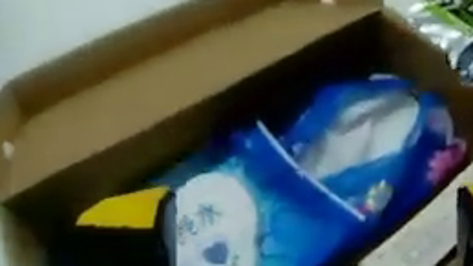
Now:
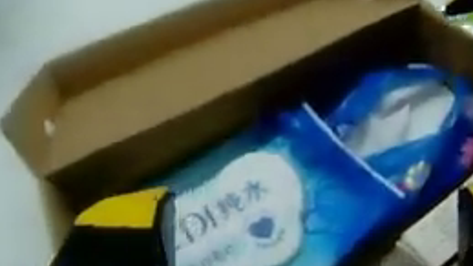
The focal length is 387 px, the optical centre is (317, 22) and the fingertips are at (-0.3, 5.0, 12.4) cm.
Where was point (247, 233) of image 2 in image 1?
[202, 258]
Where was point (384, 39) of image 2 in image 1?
[344, 49]
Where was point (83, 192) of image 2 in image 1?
[40, 217]
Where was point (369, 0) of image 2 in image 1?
[331, 7]
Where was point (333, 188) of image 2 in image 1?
[288, 211]
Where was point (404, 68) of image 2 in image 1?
[366, 79]
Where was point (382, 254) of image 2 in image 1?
out of view
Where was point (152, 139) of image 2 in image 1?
[108, 160]
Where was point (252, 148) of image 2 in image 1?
[205, 169]
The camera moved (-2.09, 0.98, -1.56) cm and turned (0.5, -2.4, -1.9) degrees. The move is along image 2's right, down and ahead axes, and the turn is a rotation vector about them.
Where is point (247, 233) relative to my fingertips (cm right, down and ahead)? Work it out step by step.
Match in image 1: (202, 258)
Lens distortion: too large to triangulate
Depth by eye ≈ 19.8 cm
Right of the camera ≈ -4.1 cm
Down from the camera ≈ 12.3 cm
Offset = (right, down, depth) - fingertips = (-4.1, 12.3, 19.8) - (-0.3, 5.0, 12.4) = (-3.8, 7.3, 7.4) cm
If I closed now, would that point be between the fingertips? no
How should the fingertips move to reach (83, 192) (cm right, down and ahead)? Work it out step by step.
Match in image 1: (40, 217)
Lens distortion: too large to triangulate
Depth by eye ≈ 18.7 cm
Right of the camera ≈ -14.3 cm
Down from the camera ≈ 10.4 cm
Offset = (right, down, depth) - fingertips = (-14.3, 10.4, 18.7) - (-0.3, 5.0, 12.4) = (-14.0, 5.4, 6.3) cm
If I closed now, would that point be between the fingertips? no
